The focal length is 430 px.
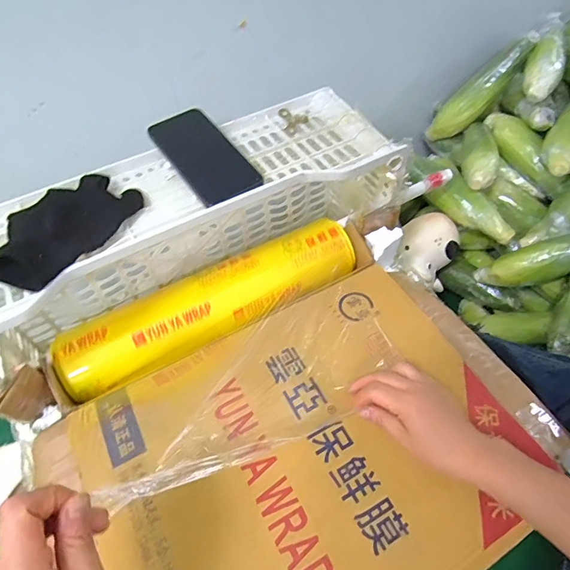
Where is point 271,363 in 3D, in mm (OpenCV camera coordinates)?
(-16, 92, 497)

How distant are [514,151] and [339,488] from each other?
0.71 metres

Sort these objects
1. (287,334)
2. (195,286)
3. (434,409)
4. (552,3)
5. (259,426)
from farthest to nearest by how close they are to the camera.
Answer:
(552,3), (195,286), (287,334), (259,426), (434,409)

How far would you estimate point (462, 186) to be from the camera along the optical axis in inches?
29.02

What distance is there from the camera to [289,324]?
522 mm

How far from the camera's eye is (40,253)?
0.40 meters

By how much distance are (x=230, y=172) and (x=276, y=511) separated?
35.3cm

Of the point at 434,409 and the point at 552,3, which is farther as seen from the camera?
the point at 552,3

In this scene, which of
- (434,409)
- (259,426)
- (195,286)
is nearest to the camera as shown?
(434,409)

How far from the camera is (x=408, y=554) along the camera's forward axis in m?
0.39

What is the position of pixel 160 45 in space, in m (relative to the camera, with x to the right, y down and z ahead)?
(-0.341, -0.655, 1.161)

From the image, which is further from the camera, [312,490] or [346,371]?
[346,371]

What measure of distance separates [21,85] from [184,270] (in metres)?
0.89

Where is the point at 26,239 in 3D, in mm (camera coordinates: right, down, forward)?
(-248, -44, 409)

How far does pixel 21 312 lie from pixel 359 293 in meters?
0.37

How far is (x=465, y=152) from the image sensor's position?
0.84 meters

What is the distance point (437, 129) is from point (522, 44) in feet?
0.65

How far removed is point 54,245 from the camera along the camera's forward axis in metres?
0.41

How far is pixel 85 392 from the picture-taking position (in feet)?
1.68

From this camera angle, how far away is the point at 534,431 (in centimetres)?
45.8

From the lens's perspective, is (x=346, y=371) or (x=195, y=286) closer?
(x=346, y=371)

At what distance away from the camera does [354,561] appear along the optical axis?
0.38 meters

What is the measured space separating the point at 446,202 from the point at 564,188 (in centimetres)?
22.4
